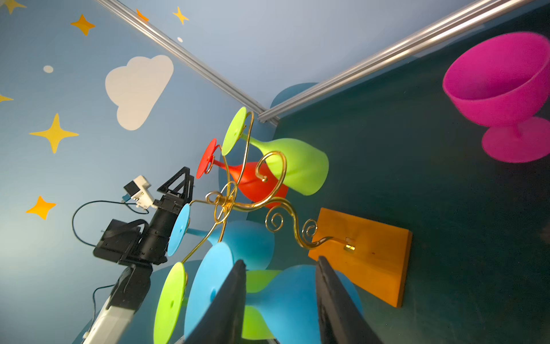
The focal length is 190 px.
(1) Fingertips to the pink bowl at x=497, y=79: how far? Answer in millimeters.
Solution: 365 millimeters
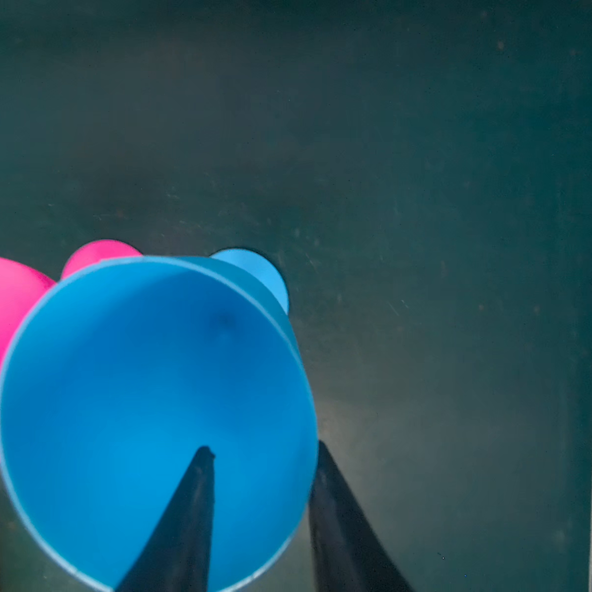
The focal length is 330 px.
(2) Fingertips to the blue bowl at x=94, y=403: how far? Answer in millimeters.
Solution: 57 millimeters
